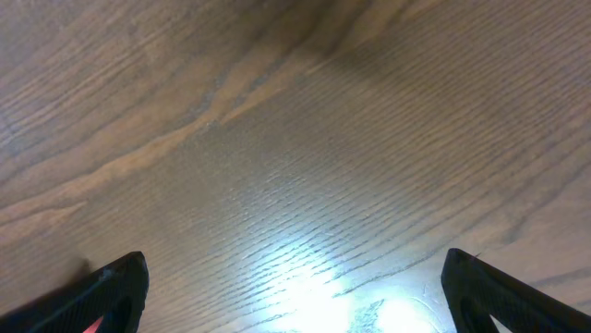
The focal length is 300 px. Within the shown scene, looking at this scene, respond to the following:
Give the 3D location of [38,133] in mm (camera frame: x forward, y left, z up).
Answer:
(254, 218, 27)

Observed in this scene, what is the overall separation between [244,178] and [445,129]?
0.506 ft

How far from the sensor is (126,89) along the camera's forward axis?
0.789 feet

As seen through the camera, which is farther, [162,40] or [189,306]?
[189,306]

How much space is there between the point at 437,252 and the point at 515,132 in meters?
0.102

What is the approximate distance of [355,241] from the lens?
0.759 ft

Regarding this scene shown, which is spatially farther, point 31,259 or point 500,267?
point 31,259

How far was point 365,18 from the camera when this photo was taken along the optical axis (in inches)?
8.40

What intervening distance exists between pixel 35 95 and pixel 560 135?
40.8cm

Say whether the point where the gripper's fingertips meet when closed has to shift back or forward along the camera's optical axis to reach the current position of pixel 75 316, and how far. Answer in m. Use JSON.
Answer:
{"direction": "back", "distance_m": 0.026}

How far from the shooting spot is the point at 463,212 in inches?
8.64

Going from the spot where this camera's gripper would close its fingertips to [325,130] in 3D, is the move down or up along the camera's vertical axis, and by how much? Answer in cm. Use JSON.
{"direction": "up", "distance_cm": 6.0}

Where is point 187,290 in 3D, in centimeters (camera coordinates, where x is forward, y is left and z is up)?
(25.3, 8.9, -10.7)

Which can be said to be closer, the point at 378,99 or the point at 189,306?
the point at 378,99

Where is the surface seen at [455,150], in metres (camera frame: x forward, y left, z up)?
(0.215, -0.118, 0.011)

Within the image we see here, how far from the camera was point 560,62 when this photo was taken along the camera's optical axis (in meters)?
0.201

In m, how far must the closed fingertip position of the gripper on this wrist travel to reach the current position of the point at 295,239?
0.144

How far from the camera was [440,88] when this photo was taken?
0.696ft

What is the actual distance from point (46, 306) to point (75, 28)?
257 mm

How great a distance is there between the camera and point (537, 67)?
20.3 cm

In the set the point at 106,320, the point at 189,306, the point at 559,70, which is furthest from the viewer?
the point at 189,306

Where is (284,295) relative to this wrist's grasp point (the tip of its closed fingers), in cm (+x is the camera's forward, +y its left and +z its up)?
(14.8, 0.6, -7.1)

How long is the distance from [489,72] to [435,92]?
0.038 m

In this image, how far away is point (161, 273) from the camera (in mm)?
255

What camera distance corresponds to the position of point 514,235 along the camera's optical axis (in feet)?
0.711

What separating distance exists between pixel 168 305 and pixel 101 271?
0.208 meters

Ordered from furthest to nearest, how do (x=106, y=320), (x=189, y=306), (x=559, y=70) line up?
(x=189, y=306)
(x=559, y=70)
(x=106, y=320)
